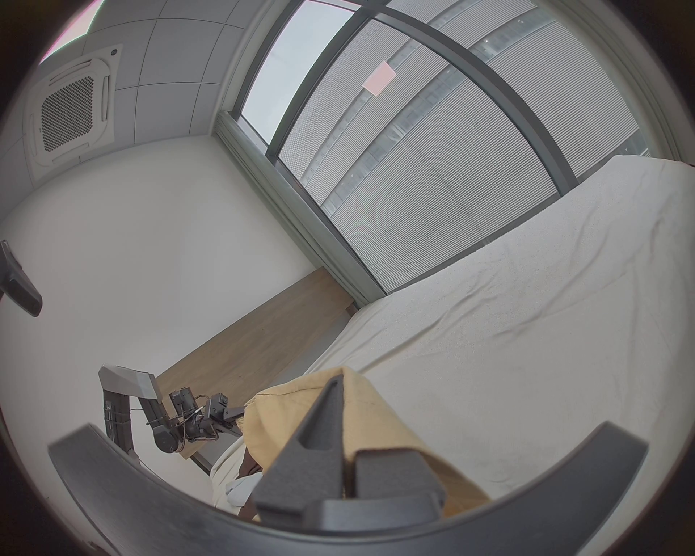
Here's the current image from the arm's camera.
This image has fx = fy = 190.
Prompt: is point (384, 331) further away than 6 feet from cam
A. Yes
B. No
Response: B

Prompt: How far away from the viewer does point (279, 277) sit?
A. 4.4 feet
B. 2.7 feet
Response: A

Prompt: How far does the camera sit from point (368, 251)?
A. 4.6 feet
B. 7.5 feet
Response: A

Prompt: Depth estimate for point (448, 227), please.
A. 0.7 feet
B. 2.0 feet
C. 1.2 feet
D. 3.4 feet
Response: D

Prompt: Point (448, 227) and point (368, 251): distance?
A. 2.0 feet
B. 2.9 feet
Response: A

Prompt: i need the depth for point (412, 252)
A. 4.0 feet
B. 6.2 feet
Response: A

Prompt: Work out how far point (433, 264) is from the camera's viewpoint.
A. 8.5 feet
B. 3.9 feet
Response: B

